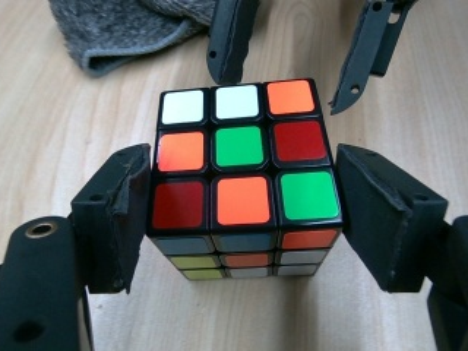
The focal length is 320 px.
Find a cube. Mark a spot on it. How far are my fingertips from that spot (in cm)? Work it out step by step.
Where the fingertips would meet: at (249, 181), depth ≈ 11.2 cm
Cube: at (243, 154), depth ≈ 9.0 cm
Forward = object depth - fingertip depth = 9.0 - 11.2 = -2.2 cm
Right of the fingertips ≈ -0.3 cm
Down from the fingertips ≈ -0.8 cm
Distance = sqrt(forward^2 + right^2 + down^2) = sqrt((-2.2)^2 + (-0.3)^2 + (-0.8)^2) = 2.4 cm
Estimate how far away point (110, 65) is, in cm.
20.9
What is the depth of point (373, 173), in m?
0.076
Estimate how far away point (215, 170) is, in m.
0.089
